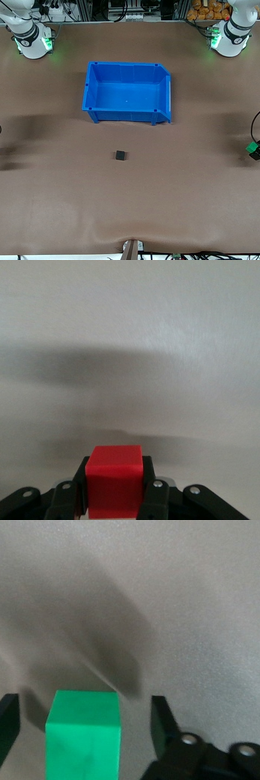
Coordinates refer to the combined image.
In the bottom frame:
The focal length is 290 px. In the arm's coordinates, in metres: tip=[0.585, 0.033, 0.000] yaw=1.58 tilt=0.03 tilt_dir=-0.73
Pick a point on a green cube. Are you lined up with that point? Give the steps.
Green cube: at (84, 736)
Spot straight below the gripper: (85, 719)
Gap right in the image ≈ 0.004 m
Gap up in the image ≈ 0.013 m (measured in the arm's xy plane; from this camera angle, the point appears below the landing spot)
Image right, in the arm's axes = (cos(yaw), sin(yaw)) = (cos(1.58), sin(1.58)) = (-0.009, 1.000)
Image up, in the arm's axes = (-sin(yaw), cos(yaw)) = (-1.000, -0.009)
Move = gap right × image right + gap up × image up = 0.004 × (-0.009, 1.000) + 0.013 × (-1.000, -0.009) = (-0.013, 0.004) m
Goal = tip + move = (0.585, 0.033) + (-0.013, 0.004) = (0.572, 0.037) m
Length of the move = √((-0.013)² + 0.004²) = 0.014 m
Lined up (within 0.02 m)? 0.014 < 0.02, so yes
